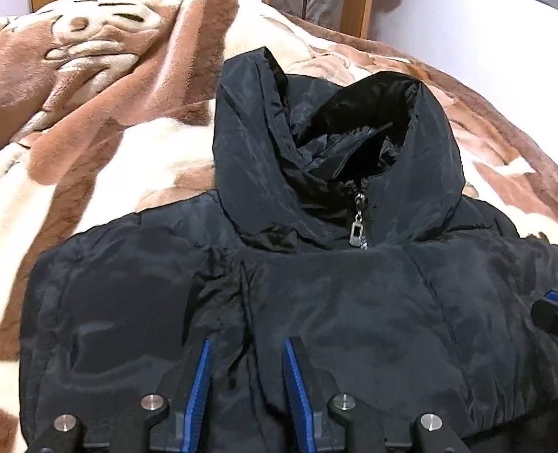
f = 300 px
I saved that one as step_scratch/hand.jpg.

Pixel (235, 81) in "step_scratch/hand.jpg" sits 10.6 inches from the camera.
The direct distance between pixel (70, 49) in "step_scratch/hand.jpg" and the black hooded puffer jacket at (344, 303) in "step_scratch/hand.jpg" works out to 20.2 inches.
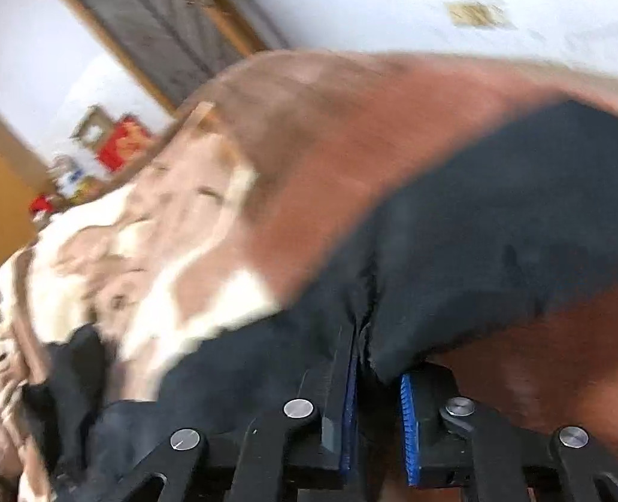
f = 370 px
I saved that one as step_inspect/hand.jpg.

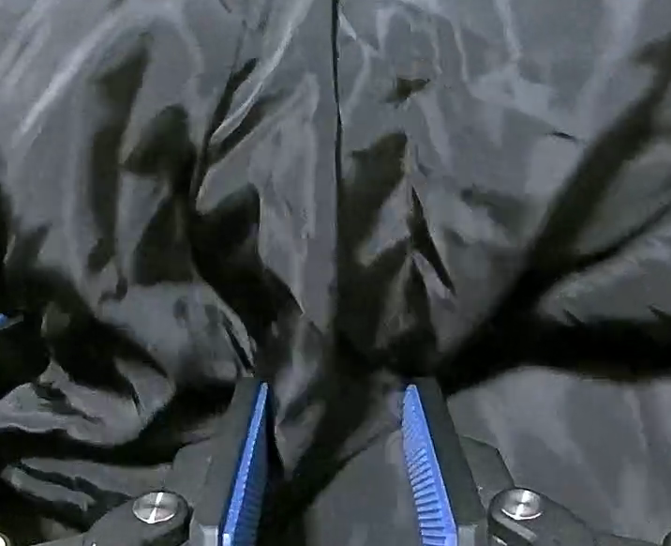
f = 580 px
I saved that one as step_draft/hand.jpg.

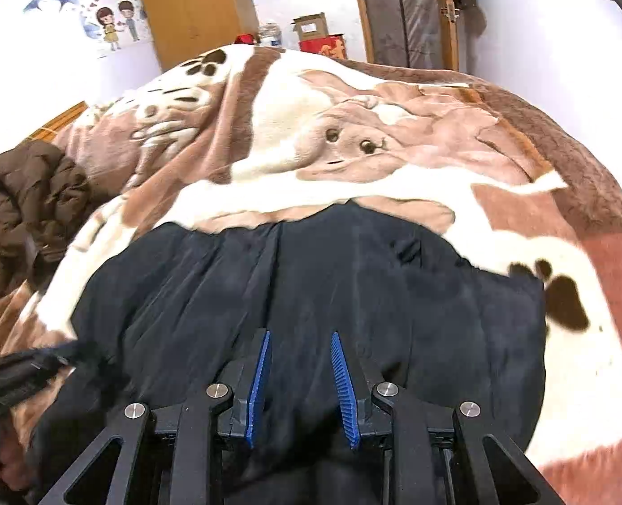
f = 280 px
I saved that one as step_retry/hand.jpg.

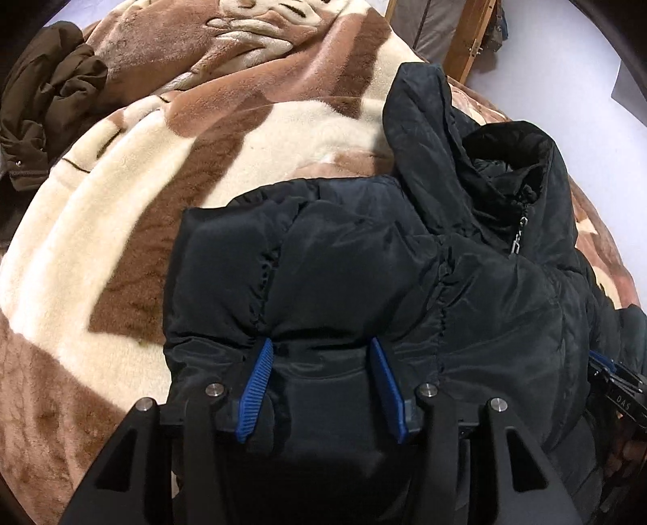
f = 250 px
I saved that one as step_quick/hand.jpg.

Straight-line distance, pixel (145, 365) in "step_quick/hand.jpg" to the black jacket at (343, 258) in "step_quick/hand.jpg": 4.8 inches.
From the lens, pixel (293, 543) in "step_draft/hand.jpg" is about 4.4 inches away.
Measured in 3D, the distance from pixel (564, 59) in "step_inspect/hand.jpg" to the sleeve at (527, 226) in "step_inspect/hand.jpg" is 40.3 inches.
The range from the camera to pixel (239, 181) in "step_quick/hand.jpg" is 7.7 inches.
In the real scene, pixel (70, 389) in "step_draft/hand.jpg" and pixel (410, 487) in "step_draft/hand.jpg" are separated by 3.8 inches, point to point.
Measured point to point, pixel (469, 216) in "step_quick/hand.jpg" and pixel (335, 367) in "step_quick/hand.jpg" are 5.8 inches apart.
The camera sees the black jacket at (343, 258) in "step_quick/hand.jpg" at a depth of 4.4 inches.
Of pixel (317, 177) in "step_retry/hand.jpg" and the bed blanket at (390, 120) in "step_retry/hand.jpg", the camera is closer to pixel (317, 177) in "step_retry/hand.jpg".
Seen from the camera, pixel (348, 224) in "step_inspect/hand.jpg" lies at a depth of 9.4 inches.
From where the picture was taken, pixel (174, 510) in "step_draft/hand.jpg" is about 3.0 inches away.
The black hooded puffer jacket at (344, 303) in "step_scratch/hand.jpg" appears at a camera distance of 5.7 inches.
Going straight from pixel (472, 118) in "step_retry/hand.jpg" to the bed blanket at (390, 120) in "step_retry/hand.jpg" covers 8.7 inches.
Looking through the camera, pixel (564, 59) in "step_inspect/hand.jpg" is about 29.5 inches away.
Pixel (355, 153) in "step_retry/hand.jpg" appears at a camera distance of 20.0 inches.
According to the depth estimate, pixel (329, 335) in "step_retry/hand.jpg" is 7.1 inches from the camera.
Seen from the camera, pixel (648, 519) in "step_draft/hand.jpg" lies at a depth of 3.6 inches.
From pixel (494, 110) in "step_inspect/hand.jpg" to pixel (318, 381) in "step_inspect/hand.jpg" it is 8.3 inches.
